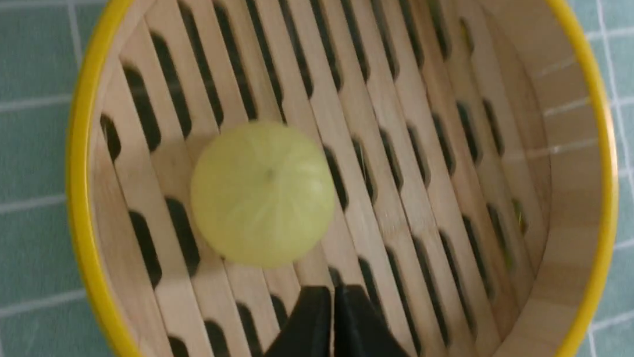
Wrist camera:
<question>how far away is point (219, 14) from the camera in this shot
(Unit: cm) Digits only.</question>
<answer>22.7</answer>
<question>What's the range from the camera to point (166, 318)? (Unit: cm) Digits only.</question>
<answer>20.0</answer>
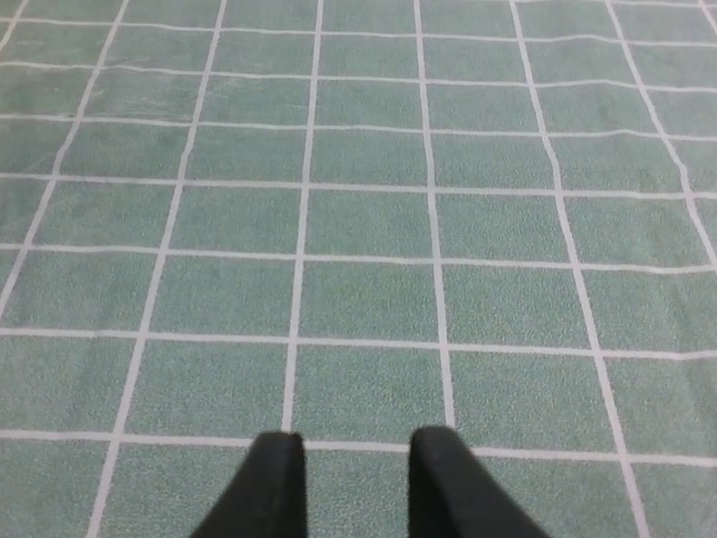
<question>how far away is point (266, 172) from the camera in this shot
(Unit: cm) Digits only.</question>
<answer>35.4</answer>
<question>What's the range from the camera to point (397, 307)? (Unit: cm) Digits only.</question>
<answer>30.2</answer>
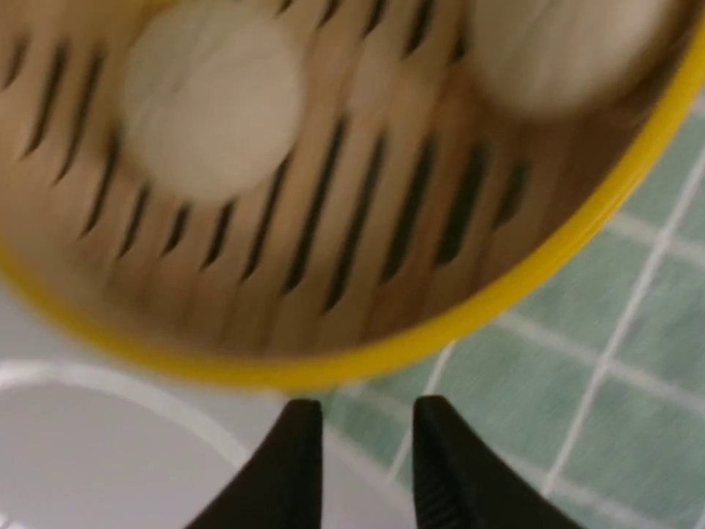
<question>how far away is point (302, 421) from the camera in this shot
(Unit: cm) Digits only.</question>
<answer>10.3</answer>
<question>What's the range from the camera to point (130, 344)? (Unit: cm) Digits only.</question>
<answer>16.5</answer>
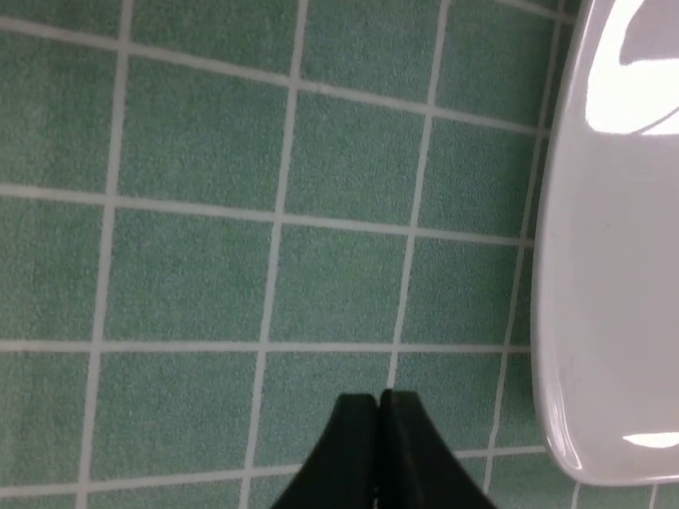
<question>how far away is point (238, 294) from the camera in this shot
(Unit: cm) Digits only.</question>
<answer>20.4</answer>
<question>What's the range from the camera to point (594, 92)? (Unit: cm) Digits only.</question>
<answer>24.5</answer>
